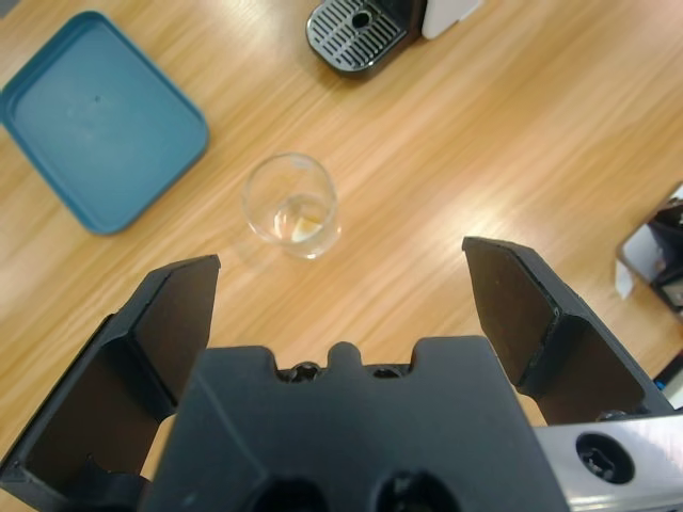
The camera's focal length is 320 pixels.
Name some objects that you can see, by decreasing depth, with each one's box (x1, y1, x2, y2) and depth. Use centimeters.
1. blue tray: [0, 12, 208, 234]; 33.7 cm
2. clear glass cup: [242, 153, 339, 259]; 32.1 cm
3. black coffee machine: [306, 0, 480, 78]; 30.4 cm

